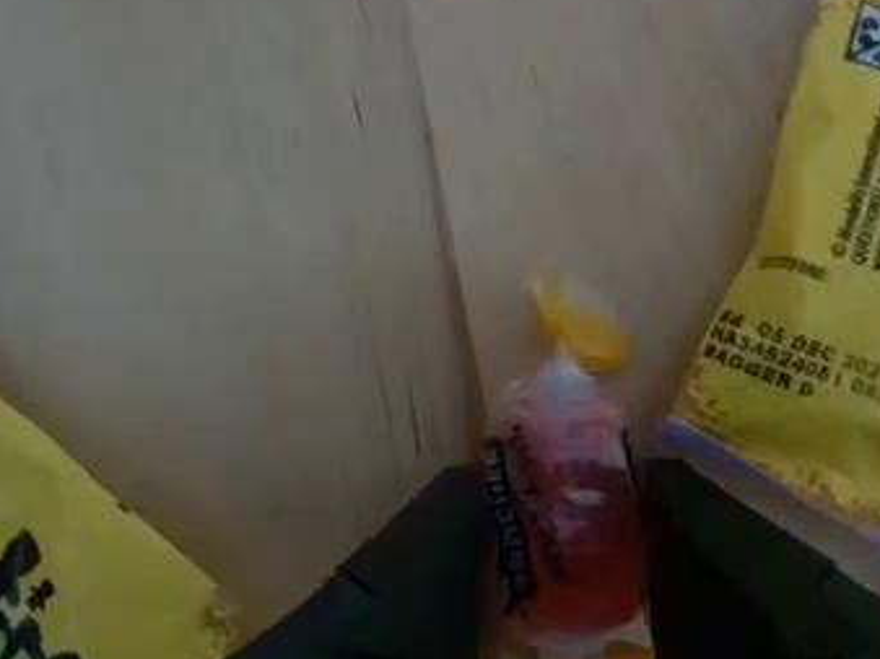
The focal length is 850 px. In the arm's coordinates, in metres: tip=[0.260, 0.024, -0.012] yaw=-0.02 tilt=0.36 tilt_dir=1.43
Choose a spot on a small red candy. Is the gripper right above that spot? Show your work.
Small red candy: pixel (559, 489)
Going straight down, the gripper lands at: (542, 492)
Gap right in the picture ≈ 0.000 m
Gap up in the picture ≈ 0.002 m
Picture right, in the arm's axes = (cos(yaw), sin(yaw)) = (cos(-0.02), sin(-0.02)) = (1.000, -0.020)
Picture up, in the arm's axes = (-sin(yaw), cos(yaw)) = (0.020, 1.000)
Move = gap right × picture right + gap up × picture up = 0.000 × (1.000, -0.020) + 0.002 × (0.020, 1.000) = (0.000, 0.002) m
New position = tip + move = (0.260, 0.024) + (0.000, 0.002) = (0.260, 0.026) m
Length of the move = √(0.000² + 0.002²) = 0.002 m
Lined up (within 0.02 m)? 0.002 < 0.02, so yes
